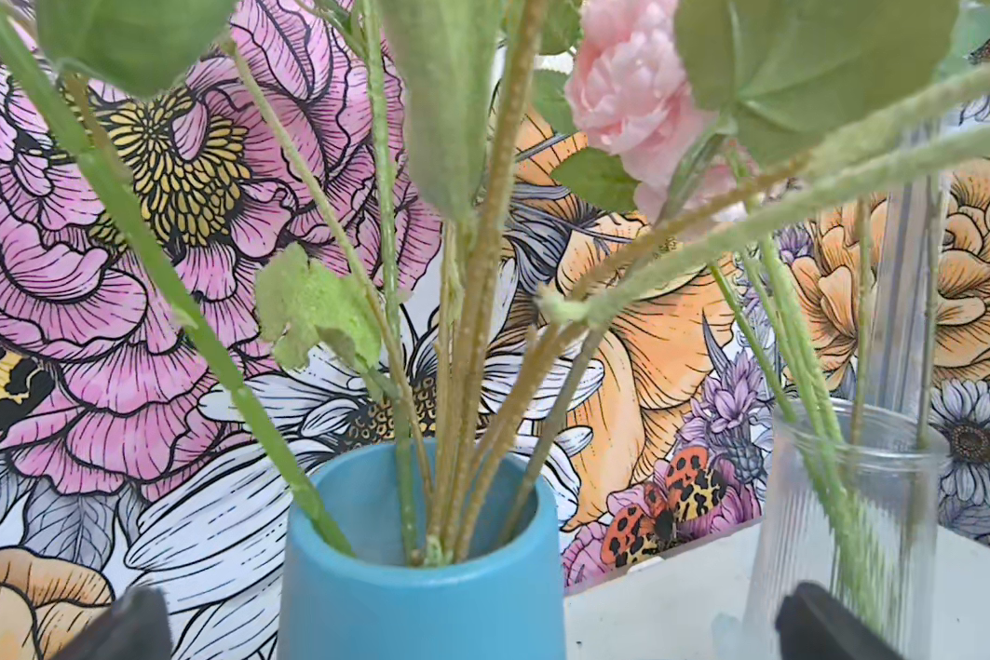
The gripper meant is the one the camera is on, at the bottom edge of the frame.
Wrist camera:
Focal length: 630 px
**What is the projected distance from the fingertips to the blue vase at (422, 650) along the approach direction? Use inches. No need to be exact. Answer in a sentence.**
The approach-axis offset between the TCP and the blue vase at (422, 650) is 1 in.

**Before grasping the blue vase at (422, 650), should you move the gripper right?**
no

